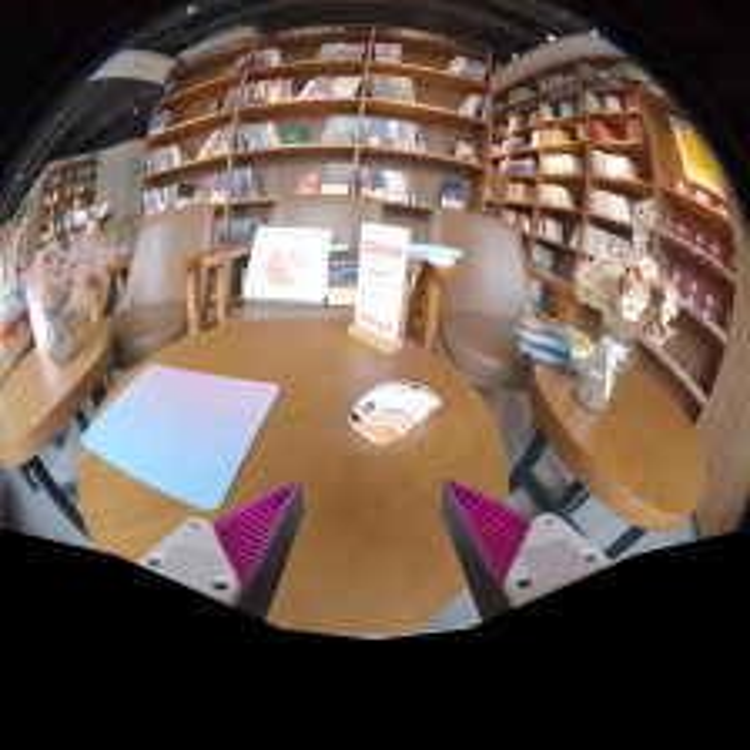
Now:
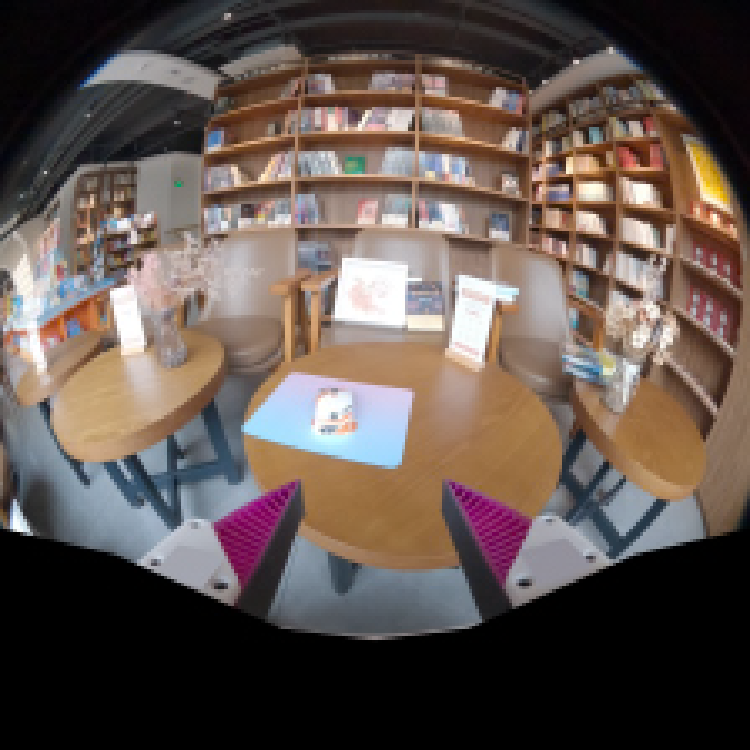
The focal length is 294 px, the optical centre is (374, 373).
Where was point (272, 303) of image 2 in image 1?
[182, 283]
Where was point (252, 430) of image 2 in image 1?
[88, 440]
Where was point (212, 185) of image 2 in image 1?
[152, 168]
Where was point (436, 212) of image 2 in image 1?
[380, 180]
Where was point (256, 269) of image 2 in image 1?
[172, 249]
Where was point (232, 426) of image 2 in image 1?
hidden
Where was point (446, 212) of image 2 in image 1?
[391, 179]
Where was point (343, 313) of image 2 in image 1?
[256, 289]
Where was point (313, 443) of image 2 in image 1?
[133, 462]
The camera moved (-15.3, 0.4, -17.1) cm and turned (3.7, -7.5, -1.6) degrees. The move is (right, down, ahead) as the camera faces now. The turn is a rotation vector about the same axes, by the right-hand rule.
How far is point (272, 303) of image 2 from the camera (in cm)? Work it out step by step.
Match in image 1: (182, 283)
Lens distortion: too large to triangulate
Depth ≈ 125.3 cm
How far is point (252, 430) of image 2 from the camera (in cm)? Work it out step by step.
Match in image 1: (88, 440)
Lens distortion: too large to triangulate
Depth ≈ 44.6 cm
